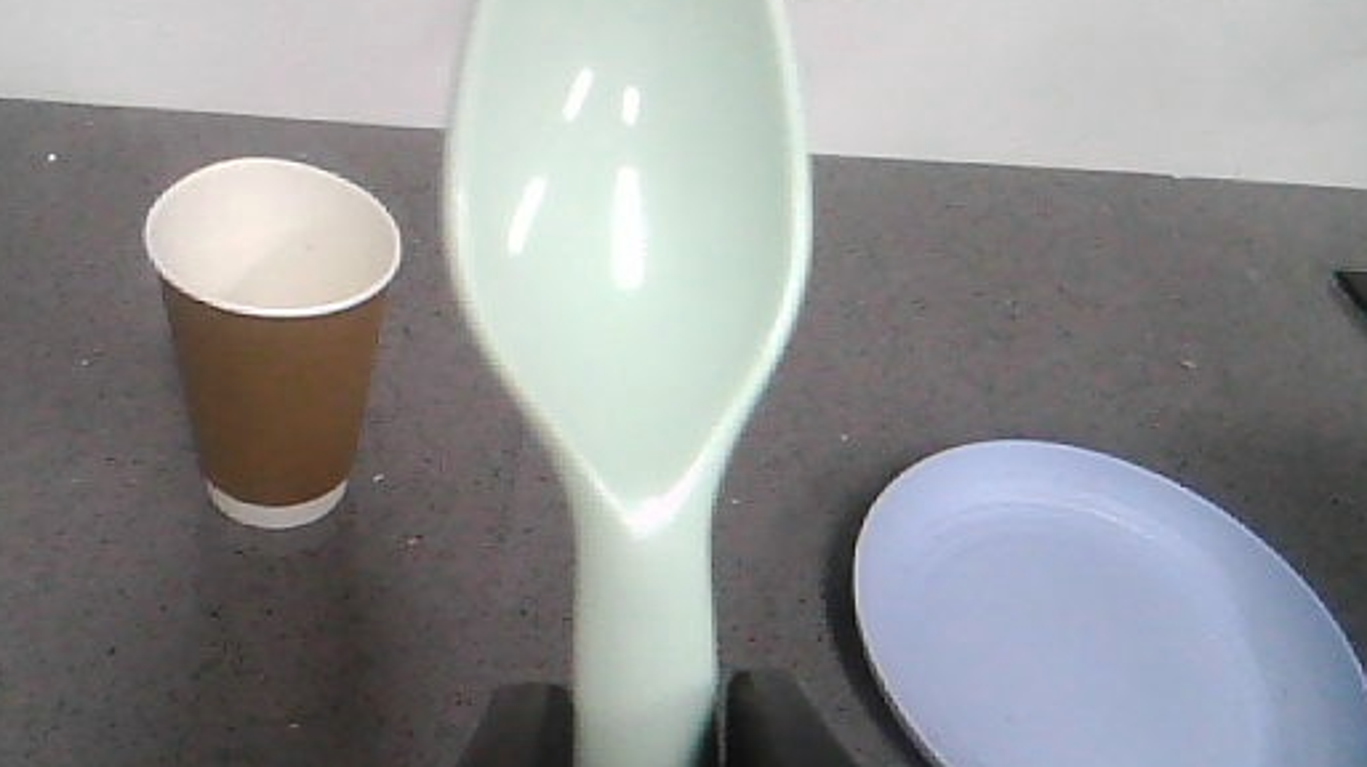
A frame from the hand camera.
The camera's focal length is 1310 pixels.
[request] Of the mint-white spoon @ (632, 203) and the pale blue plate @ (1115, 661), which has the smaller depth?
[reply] Going with the mint-white spoon.
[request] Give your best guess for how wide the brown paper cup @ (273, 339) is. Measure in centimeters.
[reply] About 7.8 centimeters across.
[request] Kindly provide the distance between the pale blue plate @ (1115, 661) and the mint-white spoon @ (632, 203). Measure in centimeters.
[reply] Around 49.5 centimeters.
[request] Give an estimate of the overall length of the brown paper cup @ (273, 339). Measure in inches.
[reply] 5.6 inches or so.
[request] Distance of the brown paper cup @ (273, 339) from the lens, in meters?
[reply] Depth: 0.453 meters.
